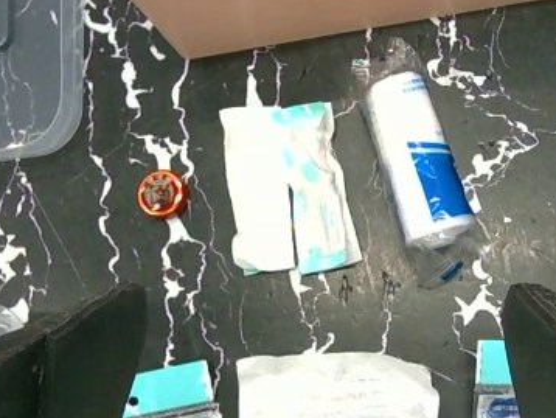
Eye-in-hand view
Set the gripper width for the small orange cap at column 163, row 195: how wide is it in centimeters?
2.6 centimeters
